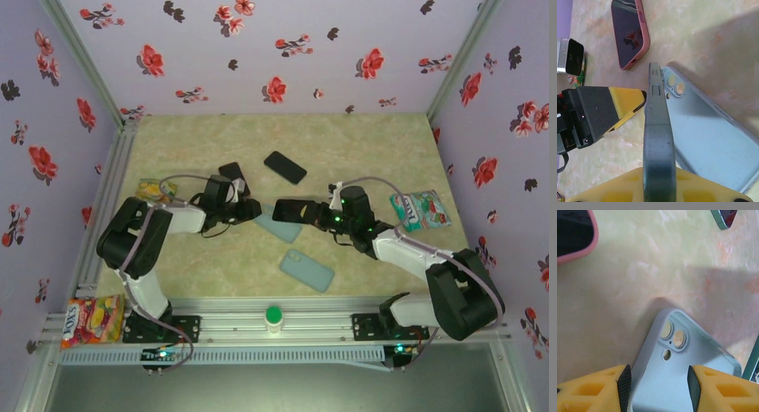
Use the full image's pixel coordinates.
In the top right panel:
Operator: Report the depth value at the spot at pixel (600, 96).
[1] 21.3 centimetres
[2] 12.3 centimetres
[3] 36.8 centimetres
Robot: [1]
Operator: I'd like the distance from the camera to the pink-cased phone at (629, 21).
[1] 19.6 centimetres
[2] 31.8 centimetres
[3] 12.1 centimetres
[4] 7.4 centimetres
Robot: [2]
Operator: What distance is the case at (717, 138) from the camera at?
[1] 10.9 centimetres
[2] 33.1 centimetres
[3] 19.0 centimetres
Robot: [3]
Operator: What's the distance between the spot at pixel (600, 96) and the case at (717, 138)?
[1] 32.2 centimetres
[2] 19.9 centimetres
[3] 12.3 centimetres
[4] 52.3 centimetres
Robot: [3]
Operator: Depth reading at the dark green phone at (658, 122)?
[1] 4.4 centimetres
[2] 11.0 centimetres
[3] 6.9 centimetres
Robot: [3]
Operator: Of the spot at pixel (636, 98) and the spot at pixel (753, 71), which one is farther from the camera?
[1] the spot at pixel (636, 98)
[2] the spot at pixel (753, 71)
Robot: [1]
